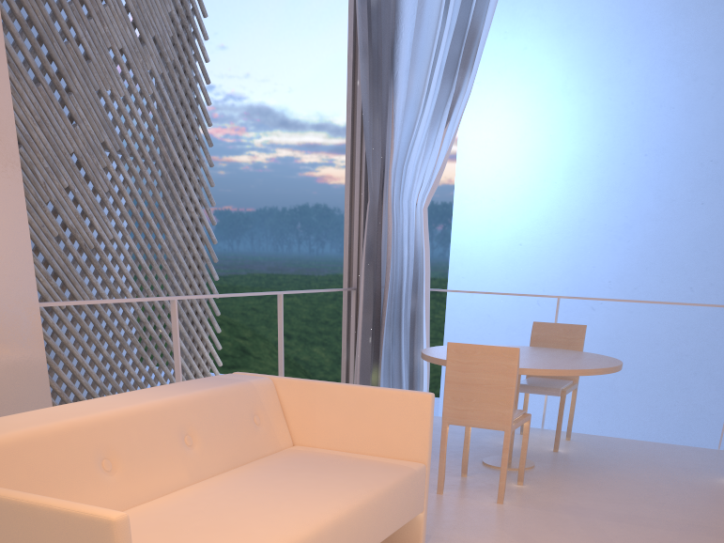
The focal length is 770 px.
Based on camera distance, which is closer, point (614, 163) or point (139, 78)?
point (139, 78)

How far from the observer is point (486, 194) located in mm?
9506

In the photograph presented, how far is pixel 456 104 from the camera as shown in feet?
10.3

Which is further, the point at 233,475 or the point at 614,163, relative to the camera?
the point at 614,163

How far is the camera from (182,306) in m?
5.48

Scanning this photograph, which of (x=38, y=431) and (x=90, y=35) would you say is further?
(x=90, y=35)

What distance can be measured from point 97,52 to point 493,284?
5719 millimetres

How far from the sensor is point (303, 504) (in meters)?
1.29

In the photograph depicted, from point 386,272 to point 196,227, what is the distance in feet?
8.83

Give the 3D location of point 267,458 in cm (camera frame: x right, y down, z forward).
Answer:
(-20, 37, 162)

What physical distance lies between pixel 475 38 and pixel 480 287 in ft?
21.5

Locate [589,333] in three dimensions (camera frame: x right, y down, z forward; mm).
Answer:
(2505, 642, 8979)

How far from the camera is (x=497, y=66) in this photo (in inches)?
374

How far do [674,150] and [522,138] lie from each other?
1.55 metres

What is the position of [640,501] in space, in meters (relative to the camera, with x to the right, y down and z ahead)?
(0.79, 0.60, 2.12)

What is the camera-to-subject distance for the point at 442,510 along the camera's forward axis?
197 cm

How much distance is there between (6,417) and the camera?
1.25 metres

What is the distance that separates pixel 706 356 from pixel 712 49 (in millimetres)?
2751

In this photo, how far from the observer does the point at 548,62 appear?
9.27 m

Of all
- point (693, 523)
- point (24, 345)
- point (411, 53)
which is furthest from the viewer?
point (411, 53)

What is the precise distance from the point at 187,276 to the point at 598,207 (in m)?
5.15

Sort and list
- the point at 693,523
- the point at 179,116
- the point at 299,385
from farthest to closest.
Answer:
the point at 179,116 > the point at 693,523 > the point at 299,385

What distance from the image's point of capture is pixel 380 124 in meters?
3.15
